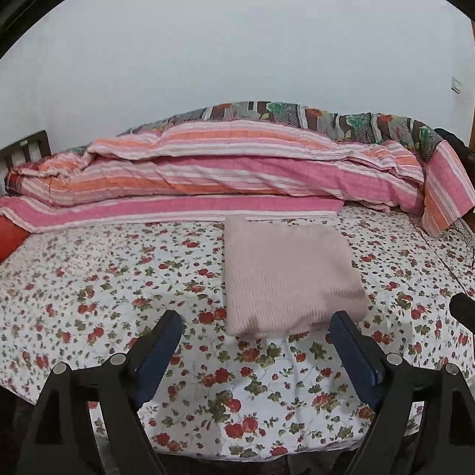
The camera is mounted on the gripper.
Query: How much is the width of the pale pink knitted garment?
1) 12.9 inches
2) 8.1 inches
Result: 2
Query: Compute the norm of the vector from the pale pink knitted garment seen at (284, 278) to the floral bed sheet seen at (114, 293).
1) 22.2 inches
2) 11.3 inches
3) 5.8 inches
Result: 2
